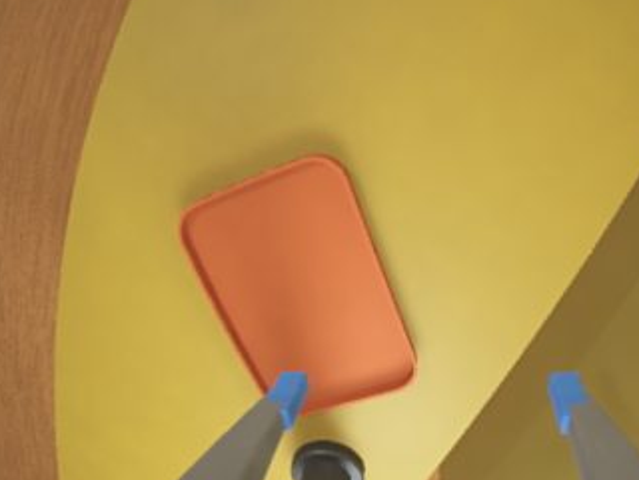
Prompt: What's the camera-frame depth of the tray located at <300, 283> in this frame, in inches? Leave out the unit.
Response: 17.5

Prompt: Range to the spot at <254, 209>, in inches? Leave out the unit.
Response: 16.9

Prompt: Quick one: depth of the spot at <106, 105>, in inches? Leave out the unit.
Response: 16.7

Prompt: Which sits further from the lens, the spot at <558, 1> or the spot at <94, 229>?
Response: spot at <94, 229>

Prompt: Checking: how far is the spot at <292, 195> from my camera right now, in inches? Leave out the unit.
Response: 16.5

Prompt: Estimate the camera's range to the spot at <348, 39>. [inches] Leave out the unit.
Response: 14.6

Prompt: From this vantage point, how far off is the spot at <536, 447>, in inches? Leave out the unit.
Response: 29.5

